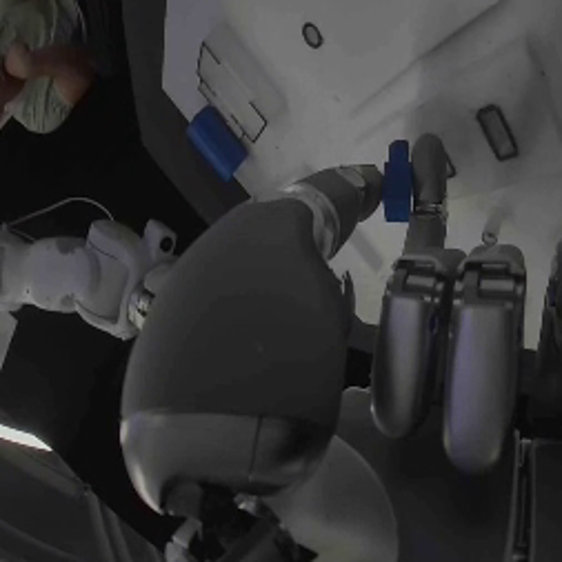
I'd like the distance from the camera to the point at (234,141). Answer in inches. 10.9 in
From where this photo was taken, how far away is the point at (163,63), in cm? 29.4 cm
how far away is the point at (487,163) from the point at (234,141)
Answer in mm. 226 mm
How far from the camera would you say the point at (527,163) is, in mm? 96 mm
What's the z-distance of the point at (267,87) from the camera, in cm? 19.2 cm
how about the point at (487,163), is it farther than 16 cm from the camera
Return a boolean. false
